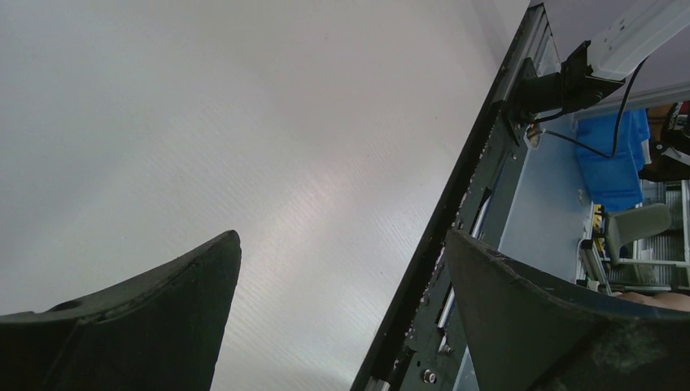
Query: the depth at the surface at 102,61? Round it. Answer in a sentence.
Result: That's 20 cm.
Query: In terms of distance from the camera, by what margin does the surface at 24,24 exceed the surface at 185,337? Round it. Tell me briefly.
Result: Close to 8 cm.
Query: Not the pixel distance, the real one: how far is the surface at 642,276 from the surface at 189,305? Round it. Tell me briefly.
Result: Just about 436 cm.
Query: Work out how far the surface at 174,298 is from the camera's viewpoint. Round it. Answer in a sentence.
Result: The camera is 9 cm from the surface at 174,298.
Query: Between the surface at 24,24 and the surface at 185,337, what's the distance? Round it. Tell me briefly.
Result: Estimated: 19 cm.
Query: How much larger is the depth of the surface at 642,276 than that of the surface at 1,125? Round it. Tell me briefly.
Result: Looks like 315 cm.
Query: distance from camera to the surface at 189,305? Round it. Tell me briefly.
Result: Around 10 cm.
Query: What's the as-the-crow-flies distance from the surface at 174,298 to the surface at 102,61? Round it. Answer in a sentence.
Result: That's roughly 18 cm.
